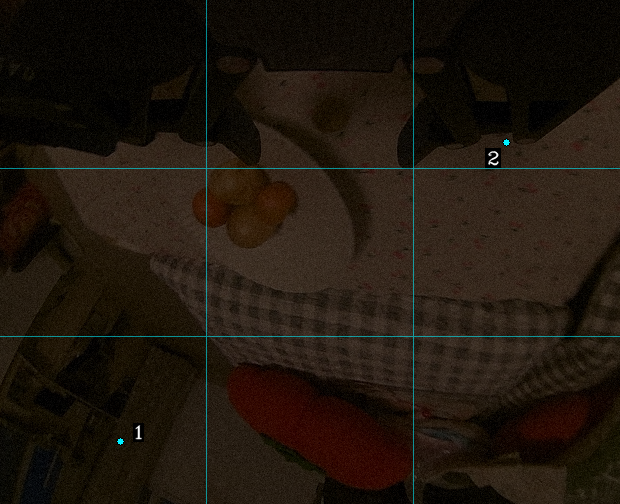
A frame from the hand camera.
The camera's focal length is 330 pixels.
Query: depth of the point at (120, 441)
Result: roughly 1.702 meters
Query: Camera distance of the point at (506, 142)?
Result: roughly 0.222 meters
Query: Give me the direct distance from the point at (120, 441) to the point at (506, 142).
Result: roughly 2.529 meters
